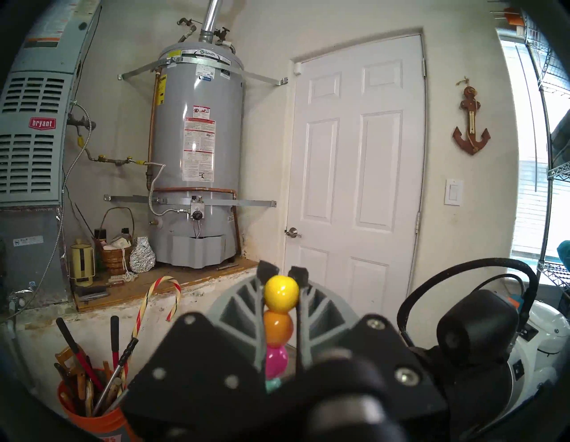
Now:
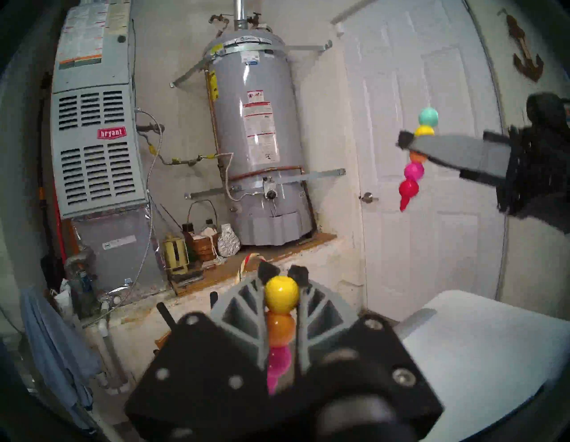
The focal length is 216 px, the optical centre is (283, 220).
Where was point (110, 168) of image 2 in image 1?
[31, 161]
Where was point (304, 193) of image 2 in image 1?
[232, 218]
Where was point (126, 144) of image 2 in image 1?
[52, 138]
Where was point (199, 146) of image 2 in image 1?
[131, 146]
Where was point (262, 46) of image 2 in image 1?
[220, 65]
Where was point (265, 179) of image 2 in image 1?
[193, 198]
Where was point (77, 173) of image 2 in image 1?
[3, 161]
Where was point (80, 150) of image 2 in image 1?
[11, 136]
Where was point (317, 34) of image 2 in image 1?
[277, 68]
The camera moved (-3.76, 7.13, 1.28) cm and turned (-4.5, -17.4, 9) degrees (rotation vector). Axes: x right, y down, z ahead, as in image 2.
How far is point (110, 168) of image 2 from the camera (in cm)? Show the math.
Match in image 1: (31, 161)
Lens distortion: too large to triangulate
Depth ≈ 78.0 cm
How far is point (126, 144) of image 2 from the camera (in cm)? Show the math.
Match in image 1: (52, 138)
Lens distortion: too large to triangulate
Depth ≈ 80.5 cm
